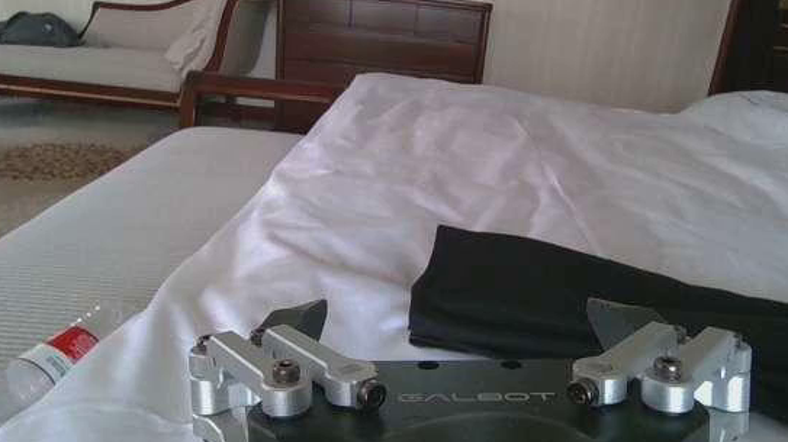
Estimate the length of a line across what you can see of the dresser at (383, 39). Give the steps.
Physical span: about 114.2 cm
Edge pixels: (278, 28), (486, 50)
Apparent span = sqrt((486 - 278)^2 + (50 - 28)^2) = 209 px
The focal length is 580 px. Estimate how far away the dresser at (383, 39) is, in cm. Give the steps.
Distance from the camera = focal length * physical span / apparent span = 580 * 114.2 / 209 = 316.9 cm
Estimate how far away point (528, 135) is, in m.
1.108
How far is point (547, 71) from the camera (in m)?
3.693
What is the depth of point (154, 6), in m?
3.388
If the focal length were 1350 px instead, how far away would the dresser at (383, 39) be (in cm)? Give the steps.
Distance from the camera = focal length * physical span / apparent span = 1350 * 114.2 / 209 = 737.7 cm
